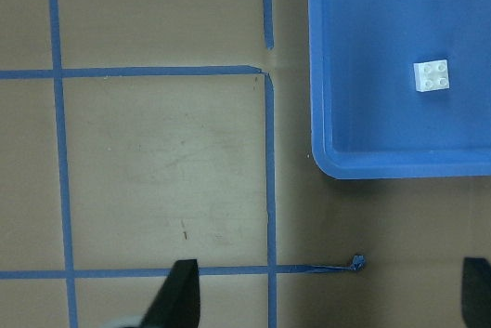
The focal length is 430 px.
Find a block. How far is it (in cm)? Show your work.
Position in the image: (432, 76)
Endpoints: (415, 78), (447, 73)
Size in pixels = sqrt((447 - 415)**2 + (78 - 73)**2) = 32 px
True size ~ 3.6 cm
Depth = focal length * true size / size in pixels = 430 * 3.6 / 32 = 48.4 cm
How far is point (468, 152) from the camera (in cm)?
50.5
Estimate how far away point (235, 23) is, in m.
0.491
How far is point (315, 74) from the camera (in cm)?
46.6
